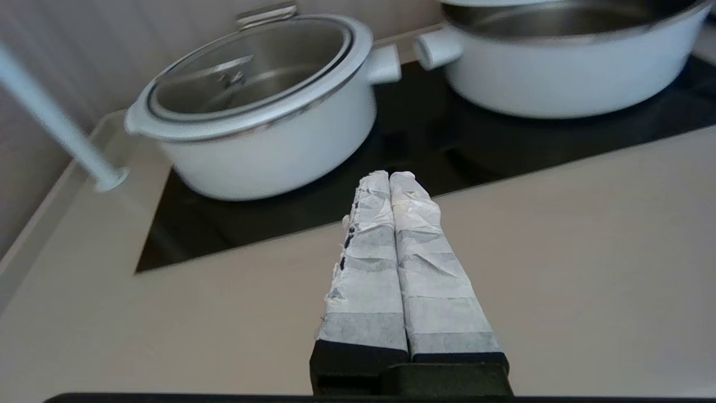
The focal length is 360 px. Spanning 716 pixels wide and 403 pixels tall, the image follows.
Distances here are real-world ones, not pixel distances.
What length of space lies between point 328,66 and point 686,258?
1.332 feet

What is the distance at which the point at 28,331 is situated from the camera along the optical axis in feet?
1.39

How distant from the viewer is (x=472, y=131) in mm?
490

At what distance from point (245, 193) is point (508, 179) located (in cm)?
32.7

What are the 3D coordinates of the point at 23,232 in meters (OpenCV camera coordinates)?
(-0.493, 0.039, 0.529)

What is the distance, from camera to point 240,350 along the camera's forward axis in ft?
1.14

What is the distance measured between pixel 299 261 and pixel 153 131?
0.743ft

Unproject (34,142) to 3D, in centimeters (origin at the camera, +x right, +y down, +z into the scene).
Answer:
(-54.7, -10.7, 60.7)

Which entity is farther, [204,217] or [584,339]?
[204,217]

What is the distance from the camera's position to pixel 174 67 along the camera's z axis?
53.3 cm

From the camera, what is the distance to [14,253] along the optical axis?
19.49 inches

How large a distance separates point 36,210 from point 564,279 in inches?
29.86

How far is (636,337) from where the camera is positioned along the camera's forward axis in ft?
0.93

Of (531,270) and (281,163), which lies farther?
(281,163)

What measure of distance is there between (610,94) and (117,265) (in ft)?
2.16

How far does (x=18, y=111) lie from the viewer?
58.6cm

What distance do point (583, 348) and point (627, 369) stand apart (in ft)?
0.10

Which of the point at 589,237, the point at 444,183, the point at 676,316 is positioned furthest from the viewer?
the point at 444,183

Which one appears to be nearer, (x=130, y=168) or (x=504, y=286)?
(x=504, y=286)

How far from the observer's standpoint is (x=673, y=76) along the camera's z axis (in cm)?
45.7

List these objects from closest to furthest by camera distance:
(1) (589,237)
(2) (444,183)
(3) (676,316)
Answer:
(3) (676,316), (1) (589,237), (2) (444,183)

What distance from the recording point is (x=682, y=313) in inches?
11.45

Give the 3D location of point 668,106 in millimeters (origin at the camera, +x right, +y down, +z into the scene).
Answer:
(389, -125, 455)
